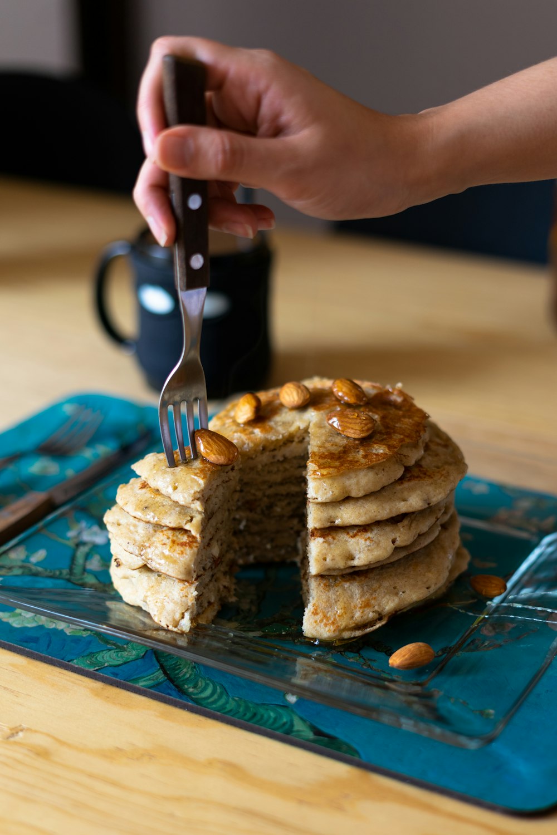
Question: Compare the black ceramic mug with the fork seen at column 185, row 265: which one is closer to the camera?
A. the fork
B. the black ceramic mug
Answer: A

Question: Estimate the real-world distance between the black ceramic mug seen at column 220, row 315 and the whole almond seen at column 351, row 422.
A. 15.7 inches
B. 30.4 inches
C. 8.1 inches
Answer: C

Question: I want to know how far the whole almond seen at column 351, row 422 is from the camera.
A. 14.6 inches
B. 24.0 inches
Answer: B

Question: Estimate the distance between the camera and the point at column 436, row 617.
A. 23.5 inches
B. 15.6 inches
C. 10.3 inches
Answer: A

